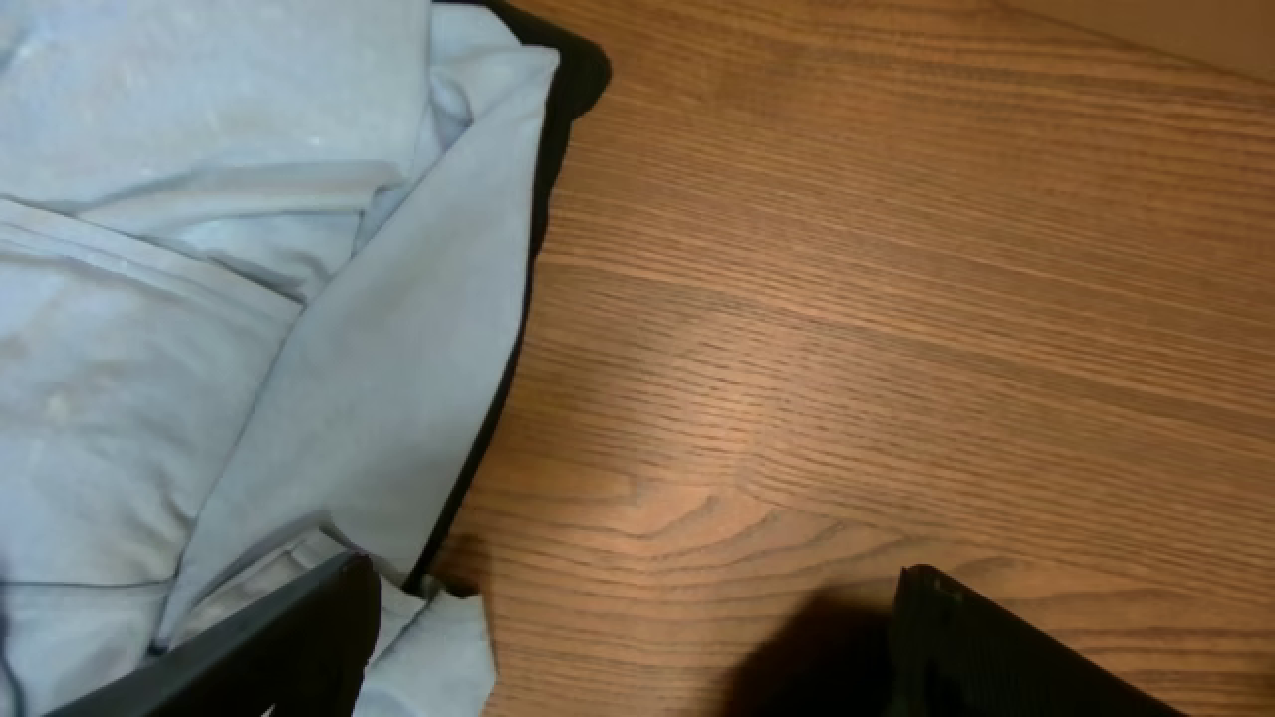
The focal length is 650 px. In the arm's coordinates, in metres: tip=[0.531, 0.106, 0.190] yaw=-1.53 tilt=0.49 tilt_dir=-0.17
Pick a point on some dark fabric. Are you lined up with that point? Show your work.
Dark fabric: pixel (582, 76)
Spot straight below the gripper: (589, 444)
Error right in the image ≈ -0.006 m
Error up in the image ≈ 0.159 m
Image right, in the arm's axes = (cos(yaw), sin(yaw)) = (cos(-1.53), sin(-1.53)) = (0.041, -0.999)
Image up, in the arm's axes = (-sin(yaw), cos(yaw)) = (0.999, 0.041)
Move = error right × image right + error up × image up = -0.006 × (0.041, -0.999) + 0.159 × (0.999, 0.041) = (0.159, 0.013) m
Goal = tip + move = (0.531, 0.106) + (0.159, 0.013) = (0.690, 0.119) m
Length of the move = √(0.159² + 0.013²) = 0.160 m
Lined up (within 0.02 m)? 0.160 ≥ 0.02, so no
